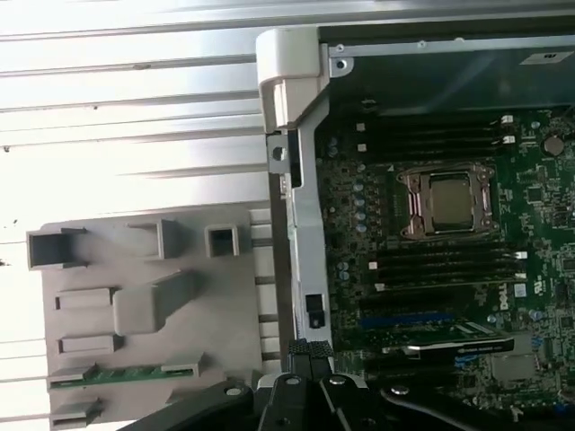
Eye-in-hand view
Input: depth of the silver processor at column 446, row 202
Measure in centimetres.
Output: Approx. 35.5 centimeters
Input: need distance the grey holder at column 188, row 251 to the silver processor at column 446, row 202
Measure in centimetres.
Output: Approx. 26.6 centimeters
Input: Tell me the distance from the viewpoint to the grey holder at column 188, row 251. Measure in centimetres.
Output: Approx. 36.6 centimeters
